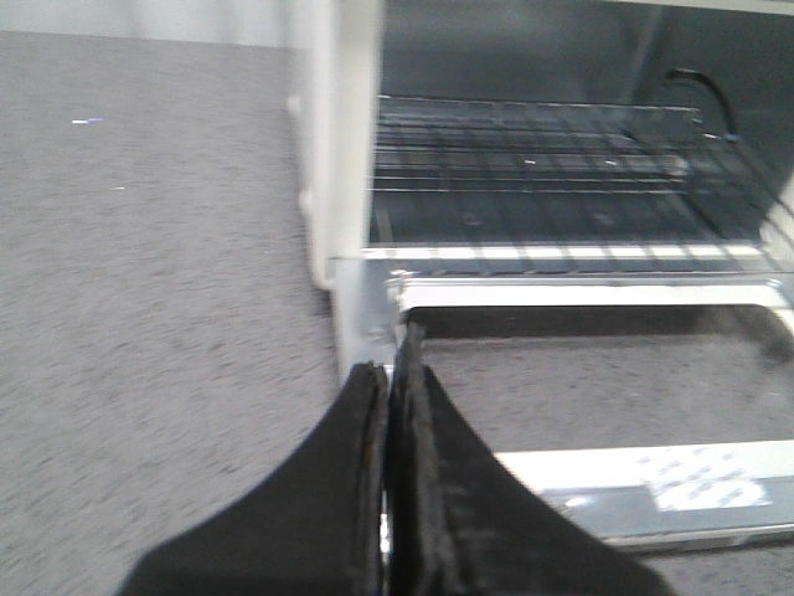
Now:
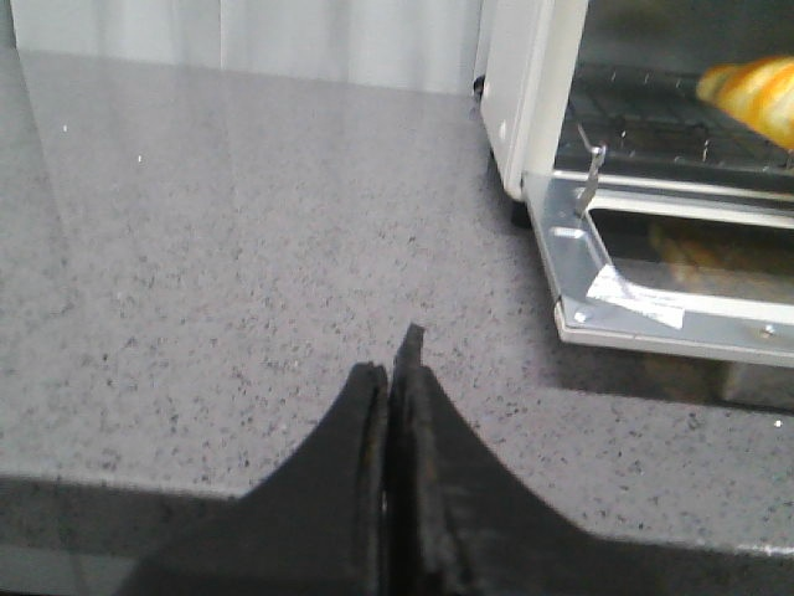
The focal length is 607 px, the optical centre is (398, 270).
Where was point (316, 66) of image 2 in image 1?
[97, 22]
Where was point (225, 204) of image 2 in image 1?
out of view
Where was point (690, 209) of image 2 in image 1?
[506, 290]
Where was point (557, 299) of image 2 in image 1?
hidden
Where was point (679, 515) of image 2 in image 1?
out of view
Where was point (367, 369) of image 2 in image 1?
on the gripper
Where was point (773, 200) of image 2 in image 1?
[589, 258]
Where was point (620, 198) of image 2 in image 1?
[435, 284]
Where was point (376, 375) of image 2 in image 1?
on the gripper
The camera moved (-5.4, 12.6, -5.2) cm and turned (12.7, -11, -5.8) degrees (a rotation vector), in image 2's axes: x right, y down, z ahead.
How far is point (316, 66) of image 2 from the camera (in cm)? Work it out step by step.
Same point in image 1: (97, 22)
Lens distortion: small
With the camera's turn undone = (97, 22) rotated by (-12.7, 11, 5.8) degrees = (261, 160)
Shift in y = 160 − 66 = 94 px
Pixels from centre = 160 − 270 = -110 px
Depth = (focal length × move down − pixels from centre × move ahead) ÷ shift = (607 × 12.6 − (-110) × (-5.2)) ÷ 94 = (7648.2 − 572) ÷ 94 = 7076.2 ÷ 94 = 75.3 cm
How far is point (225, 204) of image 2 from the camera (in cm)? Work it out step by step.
Same point in image 1: out of view, so can't triangulate
Depth by eye ≈ 39.7 cm
